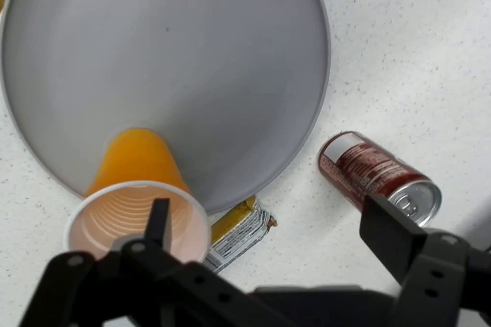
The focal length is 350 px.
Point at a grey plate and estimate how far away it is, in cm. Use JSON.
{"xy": [199, 69], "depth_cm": 29.9}
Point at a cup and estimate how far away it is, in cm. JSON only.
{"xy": [139, 176], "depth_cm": 20.9}
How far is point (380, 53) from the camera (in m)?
0.327
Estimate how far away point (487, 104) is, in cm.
37.7
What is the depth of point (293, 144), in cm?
34.1
